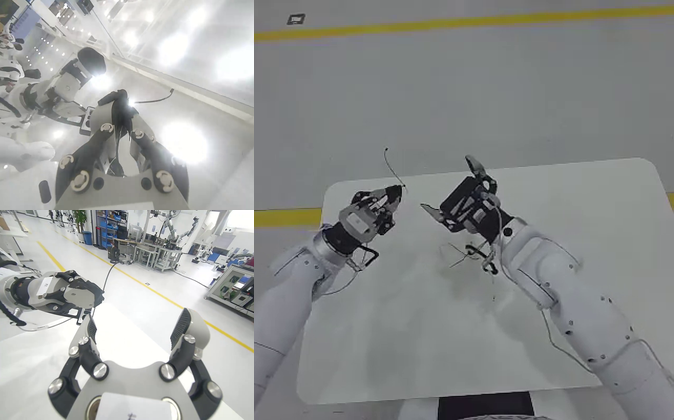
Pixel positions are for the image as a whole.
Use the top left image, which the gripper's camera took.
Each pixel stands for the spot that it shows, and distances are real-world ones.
Going straight from the spot at column 32, row 24 to the spot at column 38, row 36 covers 1.13 m.
Measured in 3D, the distance from the spot at column 61, row 15 to the spot at column 56, row 22 is 0.44 m.
The camera sees the spot at column 61, row 15 at a depth of 5.85 m.
